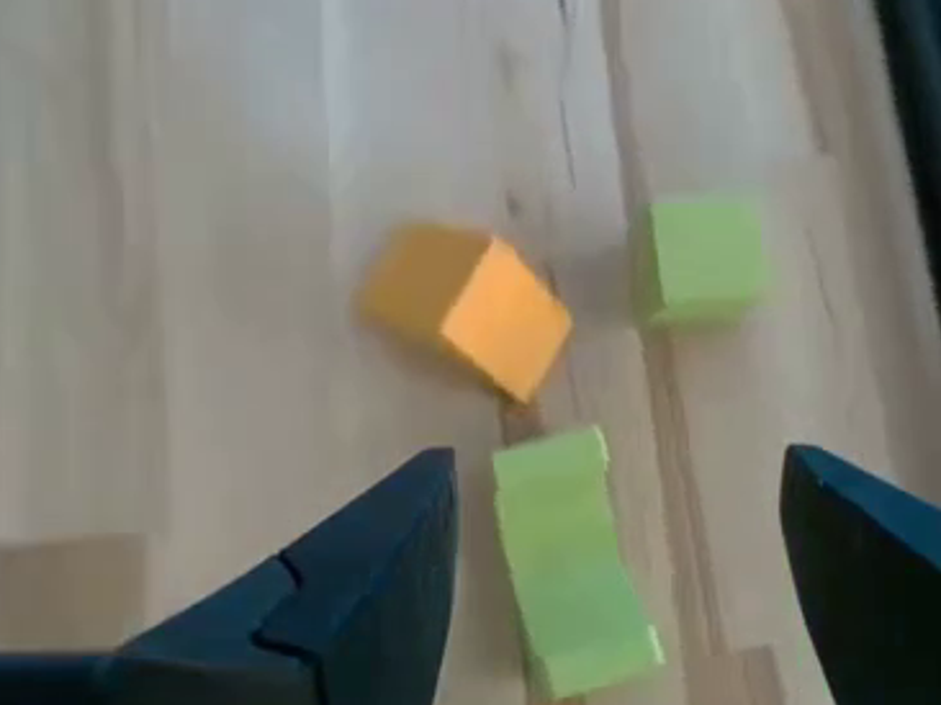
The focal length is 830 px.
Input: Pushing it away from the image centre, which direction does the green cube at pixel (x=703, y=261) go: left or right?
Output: right
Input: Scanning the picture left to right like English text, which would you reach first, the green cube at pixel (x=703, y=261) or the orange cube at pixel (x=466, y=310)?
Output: the orange cube
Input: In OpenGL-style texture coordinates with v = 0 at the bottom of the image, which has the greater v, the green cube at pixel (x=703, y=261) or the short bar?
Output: the green cube
